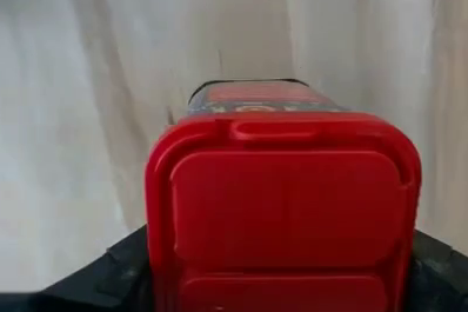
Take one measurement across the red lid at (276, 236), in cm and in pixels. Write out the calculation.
Physical span: about 4.6 cm
Edge pixels: (149, 236), (410, 236)
Span in pixels = 410 - 149 = 261 px
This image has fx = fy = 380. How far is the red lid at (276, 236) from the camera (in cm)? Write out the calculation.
Depth = focal length * physical span / span in pixels = 380 * 4.6 / 261 = 6.7 cm
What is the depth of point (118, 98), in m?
0.173
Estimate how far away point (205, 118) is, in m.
0.064
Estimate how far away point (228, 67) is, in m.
0.171
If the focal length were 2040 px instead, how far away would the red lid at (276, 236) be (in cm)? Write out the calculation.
Depth = focal length * physical span / span in pixels = 2040 * 4.6 / 261 = 36.0 cm
